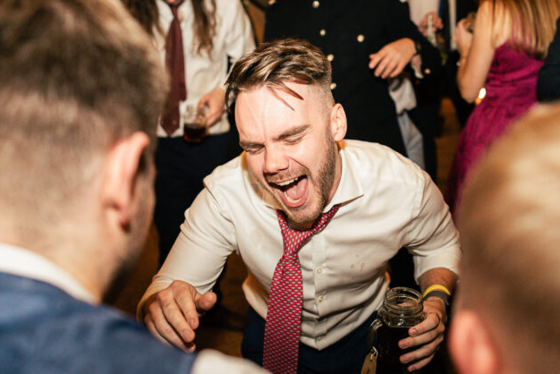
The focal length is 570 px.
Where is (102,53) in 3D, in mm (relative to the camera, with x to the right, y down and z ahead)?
(-226, -170, 734)

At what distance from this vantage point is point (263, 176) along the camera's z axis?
1717 millimetres

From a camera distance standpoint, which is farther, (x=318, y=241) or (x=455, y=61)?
(x=455, y=61)

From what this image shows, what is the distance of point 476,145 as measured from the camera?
2.76 m

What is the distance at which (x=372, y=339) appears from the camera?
160 cm

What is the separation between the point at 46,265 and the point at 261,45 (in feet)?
4.36

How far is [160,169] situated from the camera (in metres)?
3.07

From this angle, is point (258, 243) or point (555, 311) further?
point (258, 243)

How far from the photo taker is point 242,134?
1719mm

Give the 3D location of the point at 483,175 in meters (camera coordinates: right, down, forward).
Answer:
(0.21, -0.01, 0.59)

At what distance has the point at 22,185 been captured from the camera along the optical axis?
695mm

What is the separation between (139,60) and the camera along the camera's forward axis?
782 millimetres

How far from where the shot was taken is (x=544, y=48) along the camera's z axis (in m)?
2.62

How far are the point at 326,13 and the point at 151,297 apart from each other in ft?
6.12

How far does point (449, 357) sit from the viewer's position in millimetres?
2837

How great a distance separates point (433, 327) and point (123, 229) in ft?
3.32

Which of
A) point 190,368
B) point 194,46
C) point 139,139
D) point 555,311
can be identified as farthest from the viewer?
point 194,46

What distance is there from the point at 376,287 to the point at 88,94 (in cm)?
143

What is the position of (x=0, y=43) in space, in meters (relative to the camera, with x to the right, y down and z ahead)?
(-0.33, -0.17, 0.69)

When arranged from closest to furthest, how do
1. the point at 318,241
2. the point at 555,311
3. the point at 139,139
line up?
the point at 555,311 → the point at 139,139 → the point at 318,241

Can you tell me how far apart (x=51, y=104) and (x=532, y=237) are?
0.56m

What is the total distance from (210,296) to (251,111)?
58 centimetres
